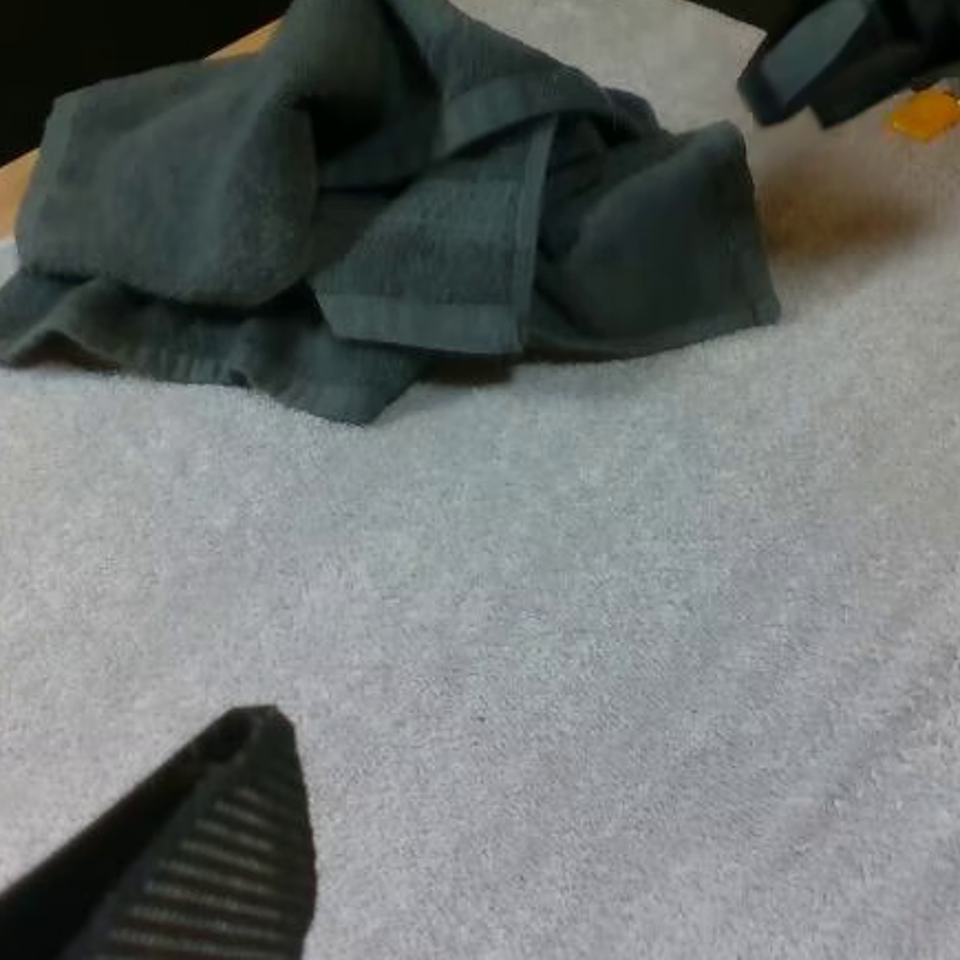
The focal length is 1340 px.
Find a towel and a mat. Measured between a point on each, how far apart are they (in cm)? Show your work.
Towel: pixel (393, 190), depth ≈ 56.3 cm
Mat: pixel (788, 521), depth ≈ 49.5 cm
Difference across the image ≈ 20.8 cm
Depth difference = 56.3 - 49.5 = 6.8 cm
Total distance = √(difference across the image² + depth difference²) = √(20.8² + 6.8²) = 21.9 cm
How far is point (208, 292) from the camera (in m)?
0.54
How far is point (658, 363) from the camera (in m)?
0.55
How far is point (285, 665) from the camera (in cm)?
45.4
